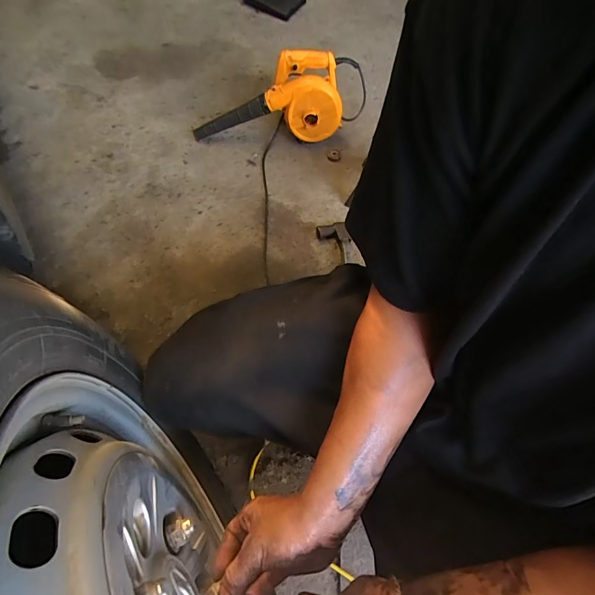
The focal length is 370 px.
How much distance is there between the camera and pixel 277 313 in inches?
17.35

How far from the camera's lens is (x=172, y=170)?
98.4cm

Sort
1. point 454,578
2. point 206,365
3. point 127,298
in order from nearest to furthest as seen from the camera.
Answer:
point 454,578
point 206,365
point 127,298

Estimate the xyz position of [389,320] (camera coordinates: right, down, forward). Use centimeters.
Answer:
(8.8, 2.2, 35.6)

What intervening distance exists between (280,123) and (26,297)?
2.838 feet

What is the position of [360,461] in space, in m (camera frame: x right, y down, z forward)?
(0.059, 0.155, 0.351)

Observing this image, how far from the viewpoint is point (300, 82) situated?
3.000 ft

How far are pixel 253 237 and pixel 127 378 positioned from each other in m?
0.520

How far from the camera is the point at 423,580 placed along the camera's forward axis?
0.975 feet

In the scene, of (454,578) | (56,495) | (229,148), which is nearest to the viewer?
(56,495)

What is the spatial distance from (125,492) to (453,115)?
1.125ft

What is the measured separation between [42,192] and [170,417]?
838 millimetres

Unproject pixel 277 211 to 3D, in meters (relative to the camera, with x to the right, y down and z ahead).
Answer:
(-0.050, -0.219, 0.933)

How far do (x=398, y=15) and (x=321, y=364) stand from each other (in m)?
1.495

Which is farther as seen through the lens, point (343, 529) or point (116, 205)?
point (116, 205)

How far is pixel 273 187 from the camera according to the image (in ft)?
3.158

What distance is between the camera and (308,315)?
431mm

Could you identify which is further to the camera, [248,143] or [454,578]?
[248,143]

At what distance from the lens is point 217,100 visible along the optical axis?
113.1cm

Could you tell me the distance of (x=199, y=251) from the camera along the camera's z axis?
2.912ft

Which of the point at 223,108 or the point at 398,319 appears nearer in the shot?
the point at 398,319

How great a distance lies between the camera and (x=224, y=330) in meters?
0.457

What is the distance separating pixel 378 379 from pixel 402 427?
52mm
